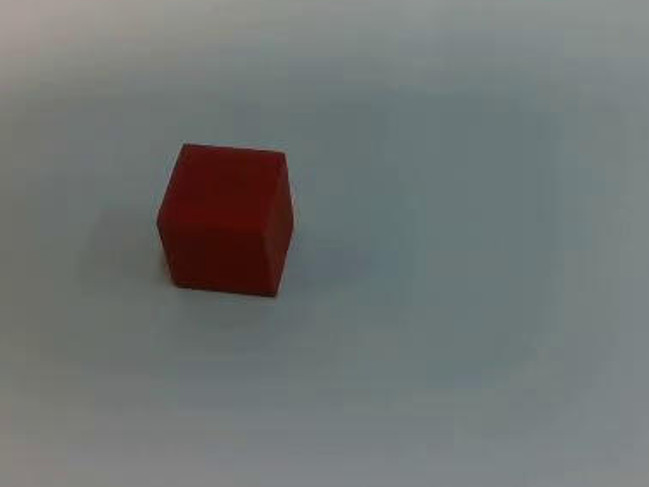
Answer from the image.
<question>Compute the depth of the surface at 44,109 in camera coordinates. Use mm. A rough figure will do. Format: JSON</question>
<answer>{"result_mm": 584}</answer>
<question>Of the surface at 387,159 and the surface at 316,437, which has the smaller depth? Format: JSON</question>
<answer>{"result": "surface at 316,437"}</answer>
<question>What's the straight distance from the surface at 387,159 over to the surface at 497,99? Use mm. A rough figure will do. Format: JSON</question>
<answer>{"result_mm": 74}</answer>
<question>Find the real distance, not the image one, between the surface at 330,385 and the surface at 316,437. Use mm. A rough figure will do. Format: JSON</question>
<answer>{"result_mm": 26}</answer>
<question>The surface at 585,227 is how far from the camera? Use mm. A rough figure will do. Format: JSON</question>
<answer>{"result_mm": 499}</answer>
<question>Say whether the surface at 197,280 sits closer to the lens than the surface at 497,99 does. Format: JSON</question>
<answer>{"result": true}</answer>
